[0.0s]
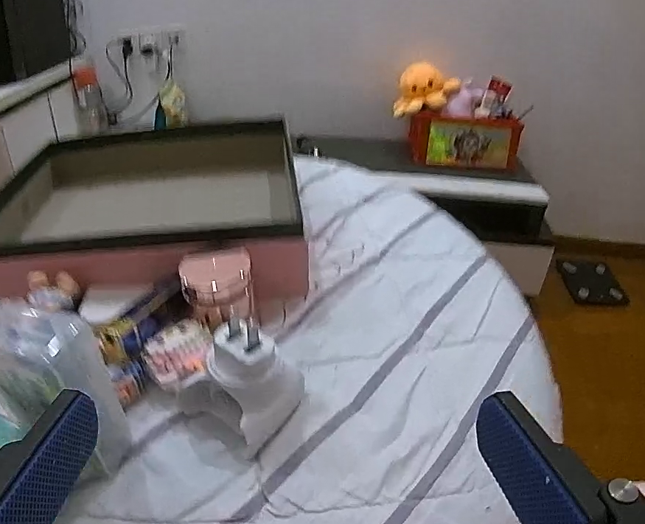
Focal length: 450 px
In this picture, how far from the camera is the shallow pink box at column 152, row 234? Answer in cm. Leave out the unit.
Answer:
28
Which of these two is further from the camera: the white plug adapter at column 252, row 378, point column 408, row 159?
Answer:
point column 408, row 159
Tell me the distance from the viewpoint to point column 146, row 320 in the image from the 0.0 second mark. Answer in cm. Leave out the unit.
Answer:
25
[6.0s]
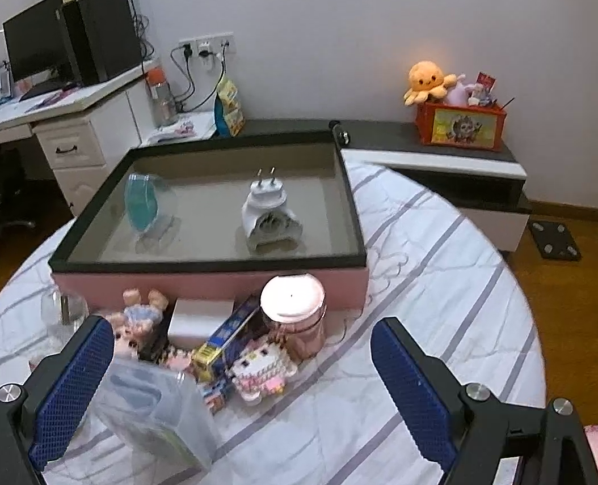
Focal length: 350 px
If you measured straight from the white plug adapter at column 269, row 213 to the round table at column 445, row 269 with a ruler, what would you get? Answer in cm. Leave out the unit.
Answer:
17
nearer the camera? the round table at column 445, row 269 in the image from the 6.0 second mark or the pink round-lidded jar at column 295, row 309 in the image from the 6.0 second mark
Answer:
pink round-lidded jar
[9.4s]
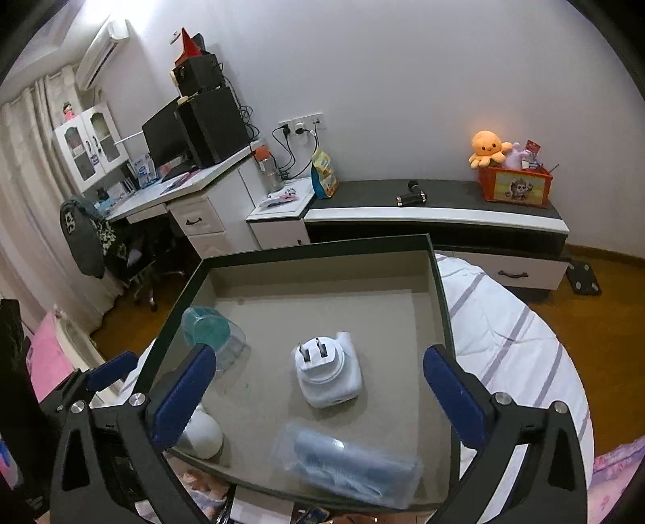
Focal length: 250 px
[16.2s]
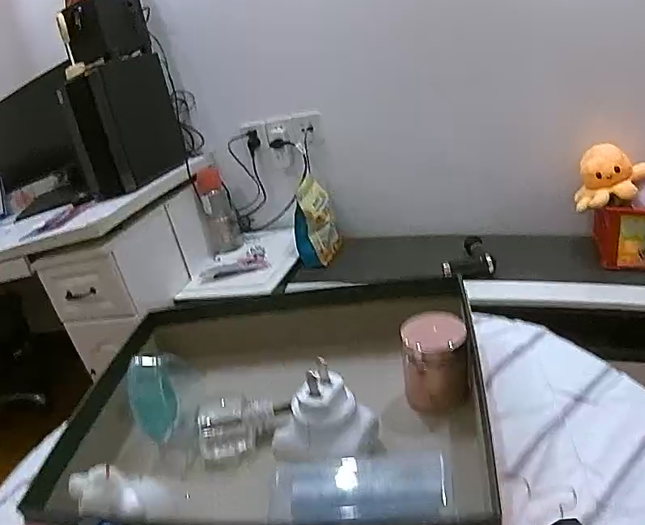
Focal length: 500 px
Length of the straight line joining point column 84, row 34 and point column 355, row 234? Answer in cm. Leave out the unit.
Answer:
98
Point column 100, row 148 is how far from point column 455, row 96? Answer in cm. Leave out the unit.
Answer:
93
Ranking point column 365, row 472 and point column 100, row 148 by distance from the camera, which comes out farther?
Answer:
point column 100, row 148
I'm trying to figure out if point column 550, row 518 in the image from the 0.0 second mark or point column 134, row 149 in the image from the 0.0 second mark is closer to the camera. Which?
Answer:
point column 550, row 518 in the image from the 0.0 second mark
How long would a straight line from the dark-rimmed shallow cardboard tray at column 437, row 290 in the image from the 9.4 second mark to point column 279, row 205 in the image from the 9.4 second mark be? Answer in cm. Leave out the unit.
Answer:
105
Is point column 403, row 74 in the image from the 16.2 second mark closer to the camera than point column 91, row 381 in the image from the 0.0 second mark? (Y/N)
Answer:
N
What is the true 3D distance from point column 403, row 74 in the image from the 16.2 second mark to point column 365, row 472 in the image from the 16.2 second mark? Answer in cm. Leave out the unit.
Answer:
122
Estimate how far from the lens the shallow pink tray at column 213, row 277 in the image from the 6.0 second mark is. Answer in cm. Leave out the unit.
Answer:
26
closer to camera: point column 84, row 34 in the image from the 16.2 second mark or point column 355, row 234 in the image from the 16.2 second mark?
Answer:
point column 84, row 34 in the image from the 16.2 second mark
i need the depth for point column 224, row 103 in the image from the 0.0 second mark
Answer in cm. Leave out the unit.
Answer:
143
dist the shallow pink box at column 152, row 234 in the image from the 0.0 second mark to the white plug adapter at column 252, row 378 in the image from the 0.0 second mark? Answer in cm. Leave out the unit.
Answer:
13
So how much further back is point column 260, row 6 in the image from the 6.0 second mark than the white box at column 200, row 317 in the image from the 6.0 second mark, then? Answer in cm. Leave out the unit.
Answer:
86
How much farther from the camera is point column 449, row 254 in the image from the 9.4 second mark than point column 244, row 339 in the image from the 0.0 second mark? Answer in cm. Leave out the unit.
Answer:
69
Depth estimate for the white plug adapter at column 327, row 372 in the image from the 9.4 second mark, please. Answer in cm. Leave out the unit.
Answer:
16
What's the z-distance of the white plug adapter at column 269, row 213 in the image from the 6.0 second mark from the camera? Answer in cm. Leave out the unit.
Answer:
33
